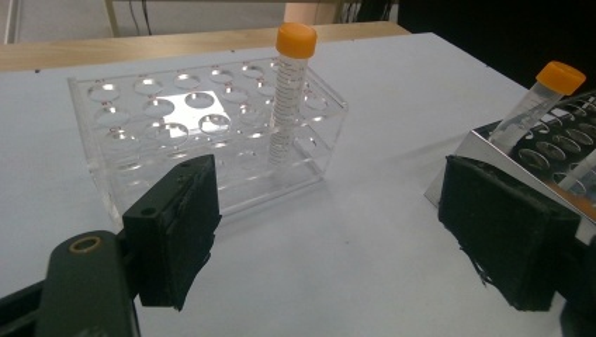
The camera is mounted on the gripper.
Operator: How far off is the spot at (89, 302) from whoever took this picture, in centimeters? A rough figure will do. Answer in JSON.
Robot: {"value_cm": 5}
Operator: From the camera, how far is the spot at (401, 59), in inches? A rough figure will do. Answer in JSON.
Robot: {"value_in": 18}
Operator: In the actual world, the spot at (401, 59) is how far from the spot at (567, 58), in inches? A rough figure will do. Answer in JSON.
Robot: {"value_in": 30}
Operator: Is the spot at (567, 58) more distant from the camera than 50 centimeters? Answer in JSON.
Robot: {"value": true}
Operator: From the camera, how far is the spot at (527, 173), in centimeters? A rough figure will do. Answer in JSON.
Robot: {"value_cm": 19}
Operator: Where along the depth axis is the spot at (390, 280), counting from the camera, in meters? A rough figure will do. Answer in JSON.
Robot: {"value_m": 0.20}
